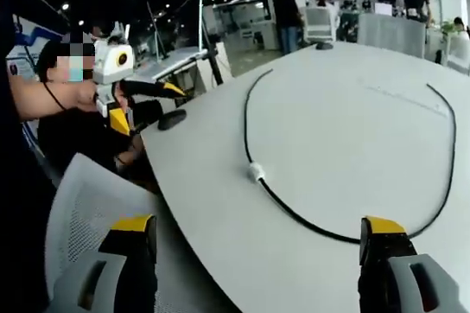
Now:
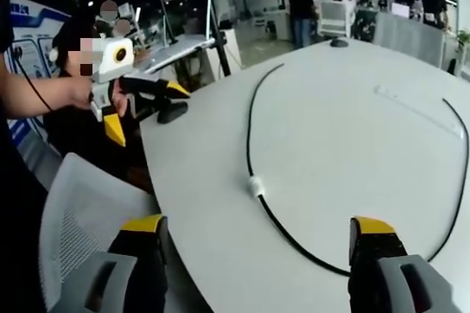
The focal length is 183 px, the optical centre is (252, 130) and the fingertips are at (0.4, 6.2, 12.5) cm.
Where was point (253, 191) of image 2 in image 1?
[254, 176]
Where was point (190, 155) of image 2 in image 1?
[192, 154]
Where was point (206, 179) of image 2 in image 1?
[209, 172]
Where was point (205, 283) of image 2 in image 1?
[216, 268]
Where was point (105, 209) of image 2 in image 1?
[113, 208]
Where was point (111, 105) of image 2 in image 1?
[116, 101]
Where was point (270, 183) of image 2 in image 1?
[269, 169]
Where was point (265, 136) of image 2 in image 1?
[261, 130]
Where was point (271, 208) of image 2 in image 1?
[271, 188]
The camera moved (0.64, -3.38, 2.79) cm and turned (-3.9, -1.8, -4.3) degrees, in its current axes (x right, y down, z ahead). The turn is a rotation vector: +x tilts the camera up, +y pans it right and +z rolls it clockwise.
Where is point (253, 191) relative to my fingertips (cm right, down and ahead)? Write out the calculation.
In image 1: (254, 176)
Lens distortion: small
Without the rotation = (254, 176) rotated by (3.9, 1.8, 4.3) degrees = (257, 163)
Parallax in y = 163 - 191 = -28 px
Pixels from centre = 163 - 130 = 33 px
Depth = (focal length * move down - pixels from centre * move ahead) / parallax = (183 * (-3.38) - 33 * 2.79) / (-28) = (-618.54 - 92.07) / (-28) = -710.61 / (-28) = 25.4 cm
Right of the camera ~ 0.2 cm
Down from the camera ~ 8.8 cm
Offset = (right, down, depth) - fingertips = (0.2, 8.8, 25.4) - (0.4, 6.2, 12.5) = (-0.2, 2.6, 12.9) cm
Would closing now pinch that exact spot? no
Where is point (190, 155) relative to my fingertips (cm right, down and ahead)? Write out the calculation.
In image 1: (192, 154)
Lens distortion: small
Without the rotation = (192, 154) rotated by (3.9, 1.8, 4.3) degrees = (197, 137)
Parallax in y = 137 - 155 = -18 px
Pixels from centre = 137 - 130 = 7 px
Depth = (focal length * move down - pixels from centre * move ahead) / parallax = (183 * (-3.38) - 7 * 2.79) / (-18) = (-618.54 - 19.53) / (-18) = -638.07 / (-18) = 35.4 cm
Right of the camera ~ -12.5 cm
Down from the camera ~ 4.9 cm
Offset = (right, down, depth) - fingertips = (-12.5, 4.9, 35.4) - (0.4, 6.2, 12.5) = (-12.9, -1.3, 22.9) cm
Would closing now pinch that exact spot? no
